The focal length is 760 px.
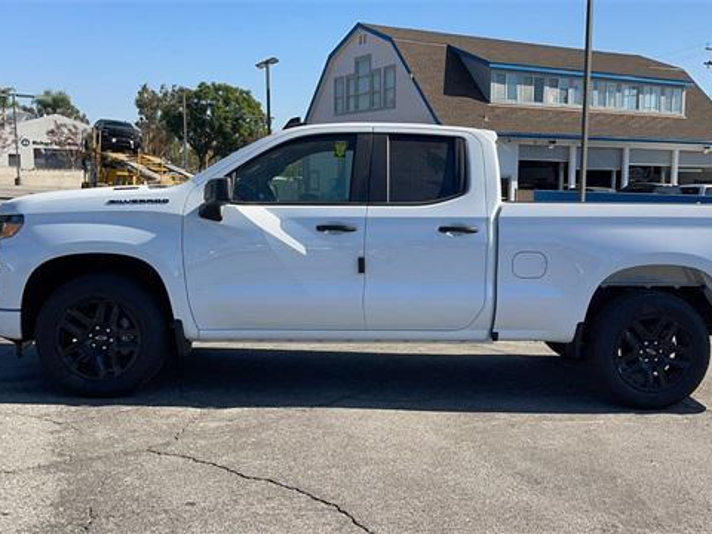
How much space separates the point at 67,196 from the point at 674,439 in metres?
4.54

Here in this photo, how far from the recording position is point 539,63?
119ft

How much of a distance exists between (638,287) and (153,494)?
372 centimetres

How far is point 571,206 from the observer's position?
17.6 ft

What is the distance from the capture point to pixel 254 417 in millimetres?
5242

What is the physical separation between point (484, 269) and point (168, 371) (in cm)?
289

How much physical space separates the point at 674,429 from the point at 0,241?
4.88m

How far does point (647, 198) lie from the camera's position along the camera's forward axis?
18748 millimetres

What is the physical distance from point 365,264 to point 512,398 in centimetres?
162

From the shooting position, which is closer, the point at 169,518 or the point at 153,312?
the point at 169,518

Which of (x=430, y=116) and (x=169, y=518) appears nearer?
(x=169, y=518)

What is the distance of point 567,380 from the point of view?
253 inches

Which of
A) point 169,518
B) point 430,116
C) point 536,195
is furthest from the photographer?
point 430,116

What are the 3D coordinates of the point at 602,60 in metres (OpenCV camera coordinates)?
(13.04, -10.93, 39.34)

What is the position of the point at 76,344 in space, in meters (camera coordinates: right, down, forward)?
(-2.00, 0.56, 5.54)

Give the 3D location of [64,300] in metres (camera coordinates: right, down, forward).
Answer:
(-2.05, 0.24, 5.47)

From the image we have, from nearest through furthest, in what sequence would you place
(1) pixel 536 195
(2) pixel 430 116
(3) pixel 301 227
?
(3) pixel 301 227 < (1) pixel 536 195 < (2) pixel 430 116

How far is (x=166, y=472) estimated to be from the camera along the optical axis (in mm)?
4279

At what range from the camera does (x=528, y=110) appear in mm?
35725

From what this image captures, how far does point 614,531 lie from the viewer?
11.8 ft

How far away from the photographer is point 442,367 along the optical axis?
684cm

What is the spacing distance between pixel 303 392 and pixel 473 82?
32.3m

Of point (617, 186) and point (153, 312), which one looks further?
point (617, 186)
